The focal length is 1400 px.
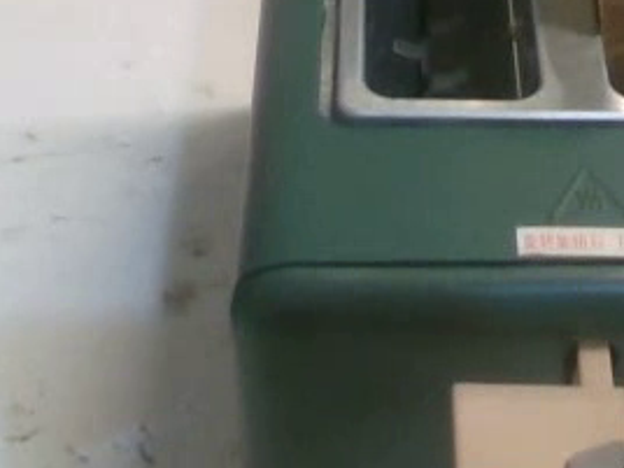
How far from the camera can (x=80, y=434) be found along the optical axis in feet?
1.36

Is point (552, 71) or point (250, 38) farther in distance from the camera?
point (250, 38)

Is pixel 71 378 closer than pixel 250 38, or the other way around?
pixel 71 378

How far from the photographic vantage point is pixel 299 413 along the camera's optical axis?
0.27 metres

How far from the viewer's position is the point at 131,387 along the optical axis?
426mm

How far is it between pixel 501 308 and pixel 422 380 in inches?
0.93

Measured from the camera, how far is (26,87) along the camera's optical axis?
1.691ft

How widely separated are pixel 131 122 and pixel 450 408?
0.27 m

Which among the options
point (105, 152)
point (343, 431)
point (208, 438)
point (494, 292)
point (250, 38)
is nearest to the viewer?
point (494, 292)

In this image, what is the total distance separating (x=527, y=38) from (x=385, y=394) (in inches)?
3.26

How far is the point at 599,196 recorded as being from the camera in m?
0.25

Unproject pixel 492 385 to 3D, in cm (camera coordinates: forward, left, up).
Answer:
(24.5, -3.1, -2.7)

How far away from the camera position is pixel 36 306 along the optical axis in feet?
1.47

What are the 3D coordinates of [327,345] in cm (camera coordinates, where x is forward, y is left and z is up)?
(24.9, -0.3, -2.0)

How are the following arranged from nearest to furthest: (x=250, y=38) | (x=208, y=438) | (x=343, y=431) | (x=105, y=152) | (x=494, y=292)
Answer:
1. (x=494, y=292)
2. (x=343, y=431)
3. (x=208, y=438)
4. (x=105, y=152)
5. (x=250, y=38)

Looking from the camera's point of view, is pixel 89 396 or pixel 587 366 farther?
pixel 89 396

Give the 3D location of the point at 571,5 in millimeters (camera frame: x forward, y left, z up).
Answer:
(287, -54, 47)

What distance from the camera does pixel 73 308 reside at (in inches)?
17.57

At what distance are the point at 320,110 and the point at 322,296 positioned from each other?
4.3 centimetres

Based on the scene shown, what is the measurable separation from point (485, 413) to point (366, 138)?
58 mm

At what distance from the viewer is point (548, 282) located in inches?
9.46

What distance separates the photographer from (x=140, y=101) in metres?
0.51

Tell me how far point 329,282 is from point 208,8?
319 millimetres
